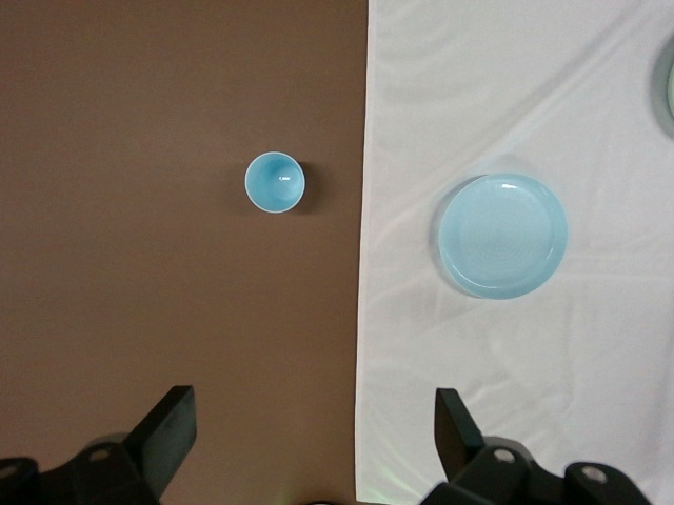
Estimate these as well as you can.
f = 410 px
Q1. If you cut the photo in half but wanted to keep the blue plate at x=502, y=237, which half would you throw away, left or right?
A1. Left.

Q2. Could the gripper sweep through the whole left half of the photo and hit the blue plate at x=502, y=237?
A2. No.

